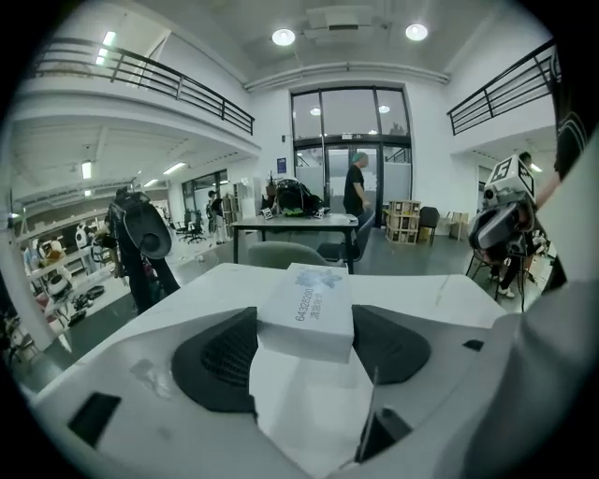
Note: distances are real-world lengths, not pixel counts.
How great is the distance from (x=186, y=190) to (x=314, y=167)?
16.377 ft

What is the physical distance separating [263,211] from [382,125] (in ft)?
14.046

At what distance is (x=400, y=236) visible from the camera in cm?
256.8

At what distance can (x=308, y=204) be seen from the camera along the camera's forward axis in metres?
1.290

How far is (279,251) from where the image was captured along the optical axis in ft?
1.486

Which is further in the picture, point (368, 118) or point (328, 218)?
point (368, 118)

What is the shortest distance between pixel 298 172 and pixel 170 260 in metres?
4.144

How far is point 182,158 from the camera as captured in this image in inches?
115.09

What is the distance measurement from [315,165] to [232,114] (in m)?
2.717

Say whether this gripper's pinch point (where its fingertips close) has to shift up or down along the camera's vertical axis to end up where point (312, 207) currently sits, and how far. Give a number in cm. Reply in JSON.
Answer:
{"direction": "up", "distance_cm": 34.7}

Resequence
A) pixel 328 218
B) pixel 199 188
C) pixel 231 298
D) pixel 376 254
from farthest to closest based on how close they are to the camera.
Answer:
pixel 199 188 > pixel 376 254 > pixel 328 218 > pixel 231 298

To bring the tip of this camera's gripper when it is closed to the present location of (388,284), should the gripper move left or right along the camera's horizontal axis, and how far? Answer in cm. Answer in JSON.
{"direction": "right", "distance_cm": 17.3}

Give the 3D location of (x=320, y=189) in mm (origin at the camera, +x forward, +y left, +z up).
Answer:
(4037, -521, 1463)

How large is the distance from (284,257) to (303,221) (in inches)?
29.06

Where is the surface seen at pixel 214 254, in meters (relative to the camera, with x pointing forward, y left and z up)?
(2.601, 1.783, -0.306)

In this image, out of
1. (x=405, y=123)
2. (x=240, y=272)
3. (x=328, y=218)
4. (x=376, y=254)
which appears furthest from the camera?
(x=405, y=123)

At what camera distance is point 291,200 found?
4.177 ft

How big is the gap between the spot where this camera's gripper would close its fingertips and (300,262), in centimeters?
36.7

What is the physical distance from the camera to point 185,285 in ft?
0.935

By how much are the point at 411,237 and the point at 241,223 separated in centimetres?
306.6

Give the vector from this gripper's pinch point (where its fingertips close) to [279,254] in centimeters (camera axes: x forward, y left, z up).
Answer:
(34.9, 8.5, 0.1)

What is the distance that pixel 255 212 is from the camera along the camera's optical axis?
4.060 m

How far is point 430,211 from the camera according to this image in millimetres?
2189

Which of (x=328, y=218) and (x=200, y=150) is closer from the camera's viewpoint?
(x=328, y=218)

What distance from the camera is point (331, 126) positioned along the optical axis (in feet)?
11.180

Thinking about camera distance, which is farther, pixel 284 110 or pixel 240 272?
pixel 284 110

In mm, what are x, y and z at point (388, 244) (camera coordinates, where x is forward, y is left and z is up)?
(2562, -1701, -113)
